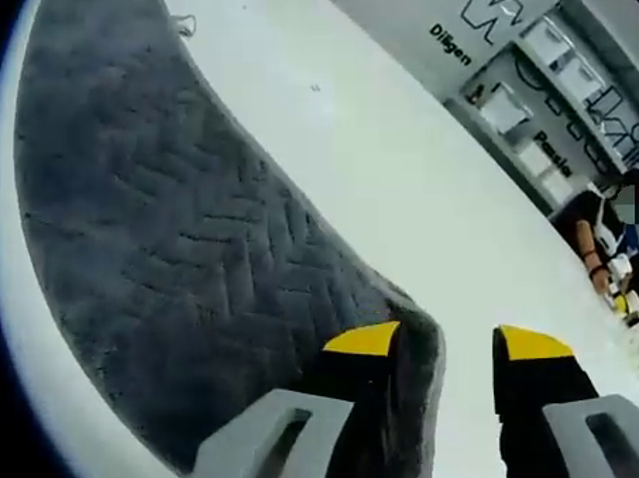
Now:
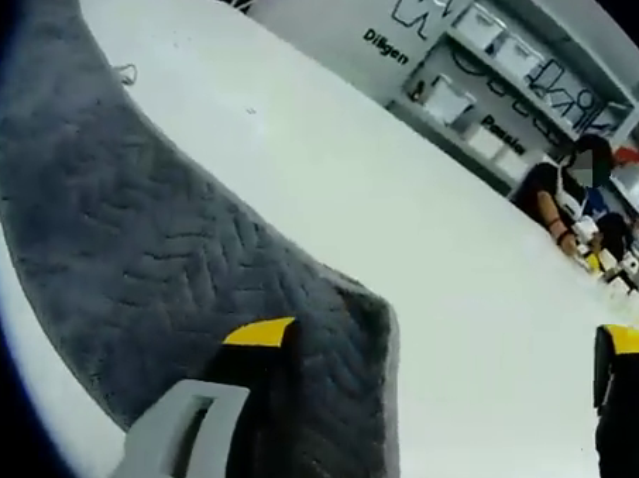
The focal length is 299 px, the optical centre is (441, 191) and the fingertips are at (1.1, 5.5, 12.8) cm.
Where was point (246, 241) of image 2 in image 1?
[296, 235]
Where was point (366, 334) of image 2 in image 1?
[409, 356]
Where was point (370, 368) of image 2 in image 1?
[412, 394]
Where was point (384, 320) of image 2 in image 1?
[433, 344]
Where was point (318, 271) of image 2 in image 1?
[369, 278]
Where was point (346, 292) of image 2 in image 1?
[396, 306]
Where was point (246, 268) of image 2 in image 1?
[293, 265]
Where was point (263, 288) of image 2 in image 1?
[309, 291]
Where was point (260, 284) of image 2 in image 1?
[307, 286]
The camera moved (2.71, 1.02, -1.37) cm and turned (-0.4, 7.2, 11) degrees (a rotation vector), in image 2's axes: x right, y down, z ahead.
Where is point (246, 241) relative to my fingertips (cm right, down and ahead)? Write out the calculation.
In image 1: (296, 235)
Lens distortion: too large to triangulate
Estimated depth ~ 15.5 cm
Right of the camera ~ -12.1 cm
Down from the camera ~ 3.2 cm
From the fingertips = (right, down, depth) - fingertips = (-12.1, 3.2, 15.5) - (1.1, 5.5, 12.8) = (-13.2, -2.3, 2.7) cm
Between the fingers? no
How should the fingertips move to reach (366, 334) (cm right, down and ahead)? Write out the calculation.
In image 1: (409, 356)
Lens distortion: too large to triangulate
Estimated depth ~ 16.1 cm
Right of the camera ~ -4.5 cm
Down from the camera ~ 8.7 cm
From the fingertips = (right, down, depth) - fingertips = (-4.5, 8.7, 16.1) - (1.1, 5.5, 12.8) = (-5.6, 3.2, 3.3) cm
Between the fingers? no
